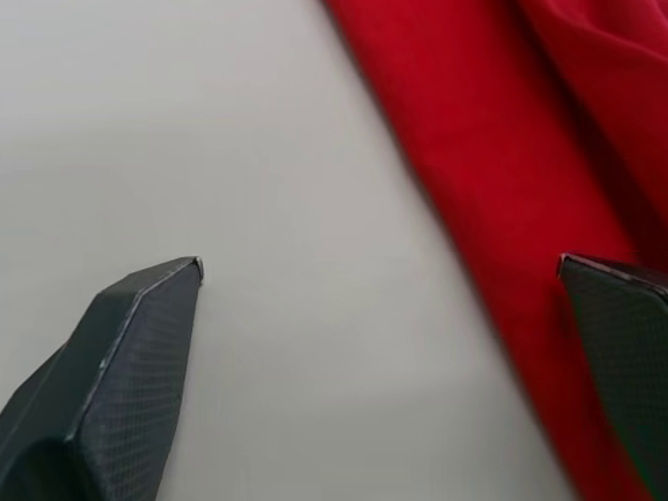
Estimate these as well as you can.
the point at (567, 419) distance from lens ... 8.9 centimeters
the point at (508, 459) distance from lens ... 9.6 centimeters
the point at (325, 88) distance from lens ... 13.9 centimeters
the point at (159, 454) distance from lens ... 7.6 centimeters
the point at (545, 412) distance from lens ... 9.1 centimeters
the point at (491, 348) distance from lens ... 10.5 centimeters
